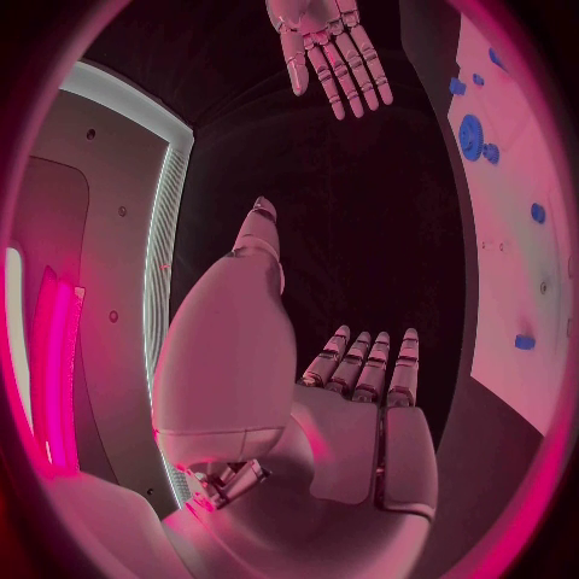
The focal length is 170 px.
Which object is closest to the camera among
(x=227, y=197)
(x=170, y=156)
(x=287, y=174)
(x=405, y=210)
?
(x=405, y=210)

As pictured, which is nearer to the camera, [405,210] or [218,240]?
[405,210]

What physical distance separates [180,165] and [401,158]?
5.144 feet

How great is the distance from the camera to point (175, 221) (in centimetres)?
109.7

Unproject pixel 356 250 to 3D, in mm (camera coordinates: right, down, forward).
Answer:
(214, -102, 512)

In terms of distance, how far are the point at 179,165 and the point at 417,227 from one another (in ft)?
5.459

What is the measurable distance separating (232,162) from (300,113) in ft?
1.489

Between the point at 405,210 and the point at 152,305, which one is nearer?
the point at 405,210

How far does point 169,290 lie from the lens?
1.093m

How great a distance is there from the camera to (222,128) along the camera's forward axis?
92.9 centimetres

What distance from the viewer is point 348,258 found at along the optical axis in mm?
524

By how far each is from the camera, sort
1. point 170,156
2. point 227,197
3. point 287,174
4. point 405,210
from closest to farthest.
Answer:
point 405,210
point 287,174
point 227,197
point 170,156

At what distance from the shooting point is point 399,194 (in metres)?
0.447

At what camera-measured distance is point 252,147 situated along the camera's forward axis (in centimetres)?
76.1

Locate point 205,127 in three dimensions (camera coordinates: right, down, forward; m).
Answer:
(-0.757, -1.144, 1.068)

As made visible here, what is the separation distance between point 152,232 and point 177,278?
379 millimetres

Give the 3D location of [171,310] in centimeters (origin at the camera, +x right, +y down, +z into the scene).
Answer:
(-92.5, 13.4, 107.2)

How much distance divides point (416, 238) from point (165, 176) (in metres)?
1.667

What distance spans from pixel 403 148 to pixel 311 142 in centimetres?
37.4

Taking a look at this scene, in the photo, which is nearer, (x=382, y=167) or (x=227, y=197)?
(x=382, y=167)

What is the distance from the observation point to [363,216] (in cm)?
50.4

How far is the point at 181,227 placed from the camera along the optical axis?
1063 mm

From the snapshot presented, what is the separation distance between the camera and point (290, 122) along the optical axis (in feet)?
2.158
